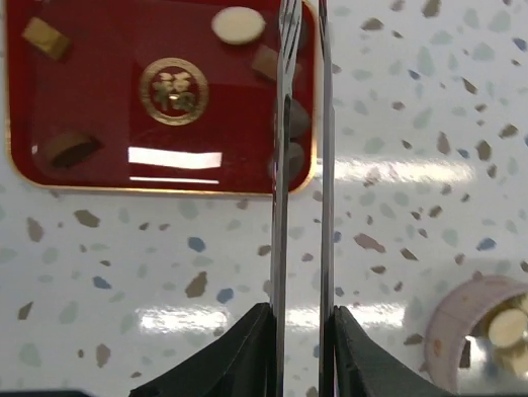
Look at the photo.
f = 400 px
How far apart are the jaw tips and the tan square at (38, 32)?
0.319 m

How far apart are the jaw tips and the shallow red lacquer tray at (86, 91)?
0.296 m

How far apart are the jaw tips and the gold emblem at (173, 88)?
0.266 m

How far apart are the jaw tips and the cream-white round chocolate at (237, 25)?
0.272 m

